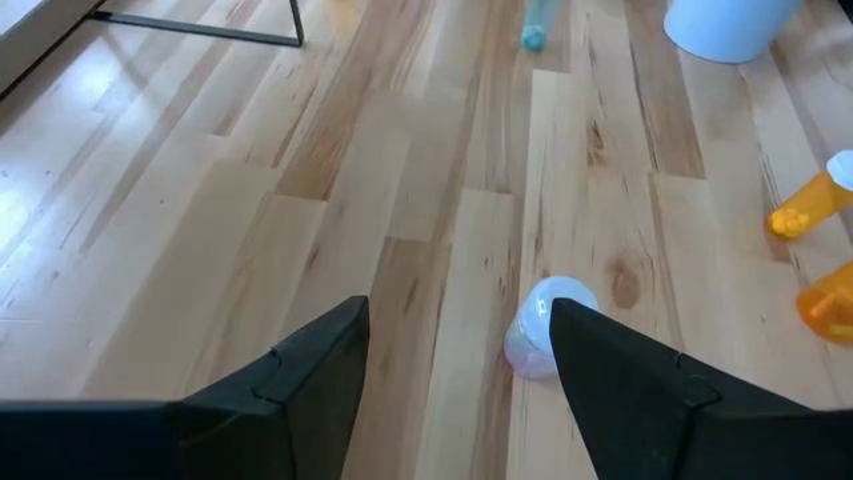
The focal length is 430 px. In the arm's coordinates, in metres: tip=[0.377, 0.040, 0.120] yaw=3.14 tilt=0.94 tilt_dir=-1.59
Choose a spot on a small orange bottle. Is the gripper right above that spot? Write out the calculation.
Small orange bottle: pixel (824, 195)
Spot straight below the gripper: (444, 426)
Error right in the image ≈ 0.229 m
Error up in the image ≈ 0.122 m
Image right, in the arm's axes = (cos(yaw), sin(yaw)) = (cos(3.14), sin(3.14)) = (-1.000, 0.002)
Image up, in the arm's axes = (-sin(yaw), cos(yaw)) = (-0.002, -1.000)
Move = error right × image right + error up × image up = 0.229 × (-1.000, 0.002) + 0.122 × (-0.002, -1.000) = (-0.229, -0.122) m
New position = tip + move = (0.377, 0.040) + (-0.229, -0.122) = (0.148, -0.082) m
Distance to move = √((-0.229)² + (-0.122)²) = 0.259 m
Lined up (within 0.02 m)? 0.259 ≥ 0.02, so no
